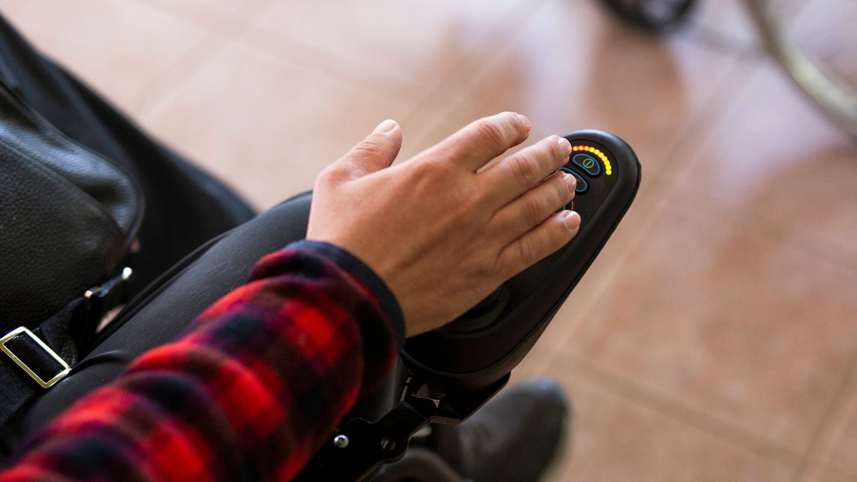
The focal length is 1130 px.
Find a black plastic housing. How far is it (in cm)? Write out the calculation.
Pixel: (530, 287)
Endpoints: (440, 390), (636, 156)
Apparent size = √((636 - 440)² + (390 - 156)²) = 305 px
True size ≈ 17.5 cm
Depth = focal length × true size / apparent size = 1130 × 17.5 / 305 = 64.8 cm
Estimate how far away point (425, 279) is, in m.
0.608
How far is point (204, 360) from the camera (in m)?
0.550
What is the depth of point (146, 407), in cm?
53.4
